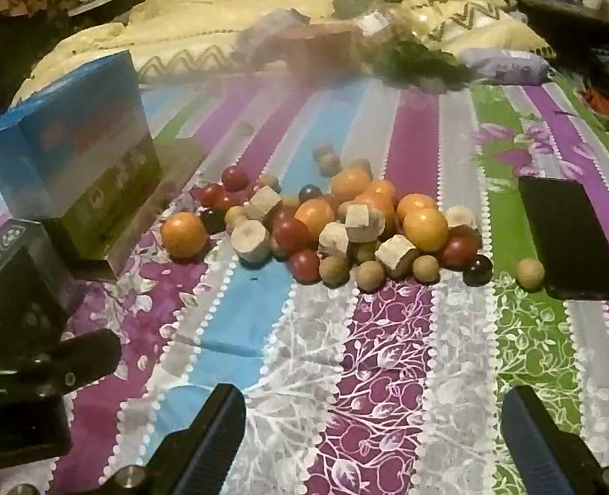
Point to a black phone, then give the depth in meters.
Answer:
(570, 237), 0.324 meters

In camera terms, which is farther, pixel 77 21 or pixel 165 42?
pixel 77 21

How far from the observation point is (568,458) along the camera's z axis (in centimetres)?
6.6

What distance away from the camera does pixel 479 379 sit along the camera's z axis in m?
0.25

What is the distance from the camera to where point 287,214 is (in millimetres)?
390

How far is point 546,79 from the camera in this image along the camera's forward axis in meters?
0.64

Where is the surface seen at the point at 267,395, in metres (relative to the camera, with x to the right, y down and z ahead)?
(-0.027, 0.101, 0.273)

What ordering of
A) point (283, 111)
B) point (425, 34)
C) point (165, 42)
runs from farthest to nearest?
point (165, 42)
point (425, 34)
point (283, 111)

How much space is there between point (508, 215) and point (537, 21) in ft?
2.96

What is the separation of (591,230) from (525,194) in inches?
3.11

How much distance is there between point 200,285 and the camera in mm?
374

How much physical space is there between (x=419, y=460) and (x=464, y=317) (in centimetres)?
12.1

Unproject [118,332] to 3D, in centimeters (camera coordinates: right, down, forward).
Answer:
(-17.0, 7.1, 34.2)

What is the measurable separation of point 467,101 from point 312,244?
38.4 cm

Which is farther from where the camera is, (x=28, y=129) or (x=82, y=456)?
(x=28, y=129)

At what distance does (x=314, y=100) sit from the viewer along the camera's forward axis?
652 millimetres

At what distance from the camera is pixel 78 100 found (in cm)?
33.8

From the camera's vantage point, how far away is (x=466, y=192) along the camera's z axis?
40.3 cm
